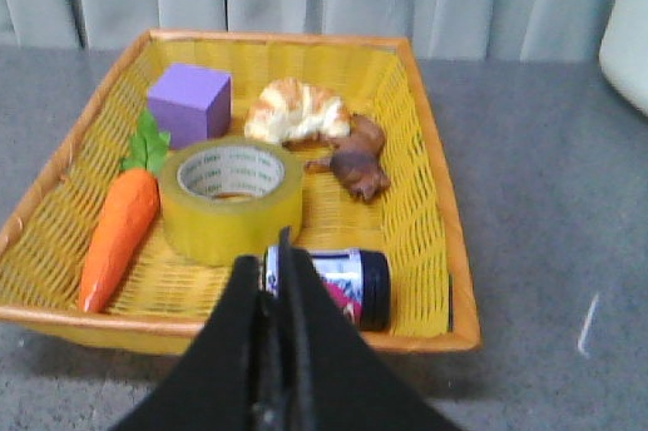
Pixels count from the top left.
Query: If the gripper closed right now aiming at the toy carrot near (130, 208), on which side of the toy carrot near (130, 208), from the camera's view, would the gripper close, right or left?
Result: Right
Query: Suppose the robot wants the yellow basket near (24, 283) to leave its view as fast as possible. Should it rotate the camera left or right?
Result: Right
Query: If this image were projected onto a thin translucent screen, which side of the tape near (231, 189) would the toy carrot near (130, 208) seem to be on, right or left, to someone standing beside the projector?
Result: Left
